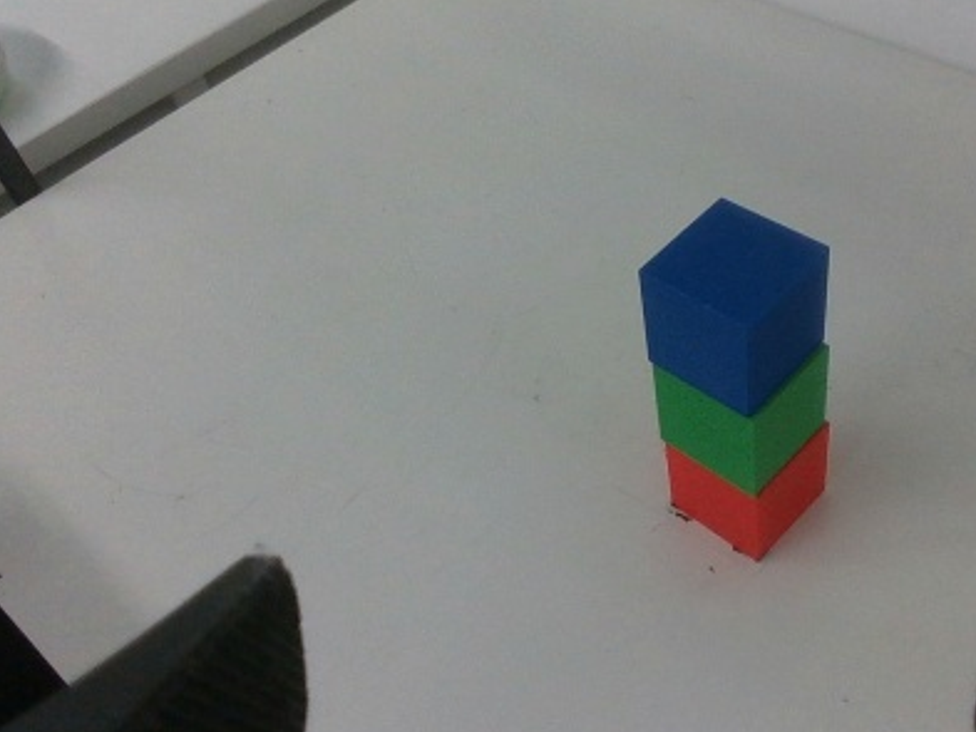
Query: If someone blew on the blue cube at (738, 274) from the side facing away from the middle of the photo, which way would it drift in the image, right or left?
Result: left
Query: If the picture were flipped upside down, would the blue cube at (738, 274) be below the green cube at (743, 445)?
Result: yes
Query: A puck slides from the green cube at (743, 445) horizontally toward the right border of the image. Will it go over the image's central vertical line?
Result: no
